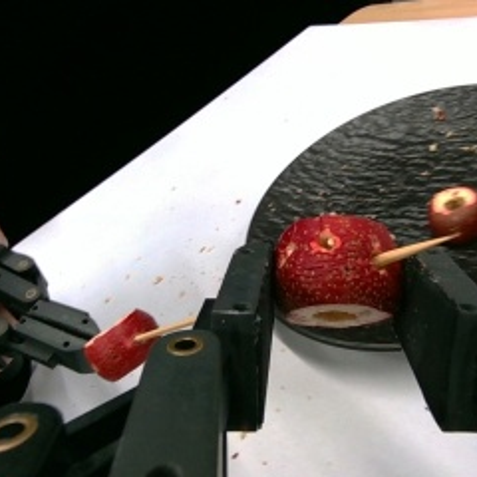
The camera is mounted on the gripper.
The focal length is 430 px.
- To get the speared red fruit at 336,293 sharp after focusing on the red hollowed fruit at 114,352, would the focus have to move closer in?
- Yes.
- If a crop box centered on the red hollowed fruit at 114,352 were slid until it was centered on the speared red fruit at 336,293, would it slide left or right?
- Right.
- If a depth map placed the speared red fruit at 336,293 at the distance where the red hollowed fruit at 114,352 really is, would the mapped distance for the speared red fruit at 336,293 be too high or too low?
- Too high.
